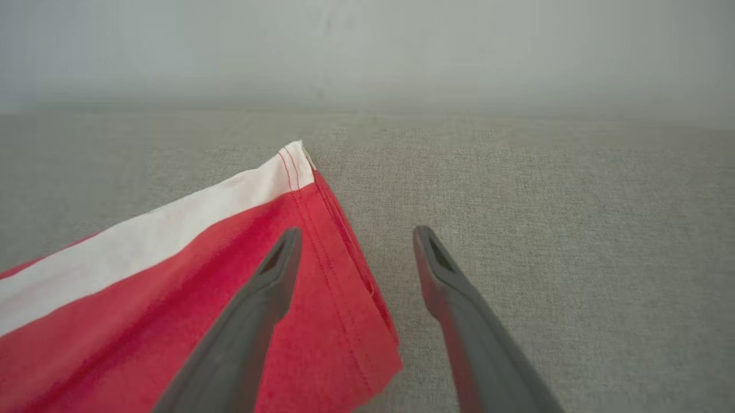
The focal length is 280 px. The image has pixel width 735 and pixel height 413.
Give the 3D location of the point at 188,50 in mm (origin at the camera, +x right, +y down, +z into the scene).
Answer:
(-209, -209, 319)

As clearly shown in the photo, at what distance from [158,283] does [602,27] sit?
40.2 cm

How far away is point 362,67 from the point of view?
0.32m

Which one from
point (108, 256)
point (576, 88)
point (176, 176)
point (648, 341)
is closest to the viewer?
point (648, 341)

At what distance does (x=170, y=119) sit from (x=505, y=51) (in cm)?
33.1

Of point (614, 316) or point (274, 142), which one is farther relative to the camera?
point (274, 142)

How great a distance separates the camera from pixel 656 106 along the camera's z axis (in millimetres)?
303

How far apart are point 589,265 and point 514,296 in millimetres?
49

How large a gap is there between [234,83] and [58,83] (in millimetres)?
285

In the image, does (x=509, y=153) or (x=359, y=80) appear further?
(x=359, y=80)

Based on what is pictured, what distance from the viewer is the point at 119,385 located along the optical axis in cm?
13.1

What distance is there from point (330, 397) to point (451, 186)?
144 millimetres

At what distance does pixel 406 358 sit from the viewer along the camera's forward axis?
14.5cm

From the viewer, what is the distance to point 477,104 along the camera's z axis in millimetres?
338

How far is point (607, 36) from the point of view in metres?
0.25

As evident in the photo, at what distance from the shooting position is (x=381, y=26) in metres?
0.27

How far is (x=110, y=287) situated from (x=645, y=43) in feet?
1.54

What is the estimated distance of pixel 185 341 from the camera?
0.464 feet

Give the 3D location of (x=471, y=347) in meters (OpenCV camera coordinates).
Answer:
(0.024, 0.028, 0.065)

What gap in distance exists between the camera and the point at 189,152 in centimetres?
23.0

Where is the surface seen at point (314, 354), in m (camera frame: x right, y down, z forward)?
(-0.028, 0.064, 0.144)

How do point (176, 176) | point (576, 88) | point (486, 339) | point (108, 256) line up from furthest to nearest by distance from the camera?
point (576, 88), point (176, 176), point (108, 256), point (486, 339)

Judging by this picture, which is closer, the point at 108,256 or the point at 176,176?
the point at 108,256
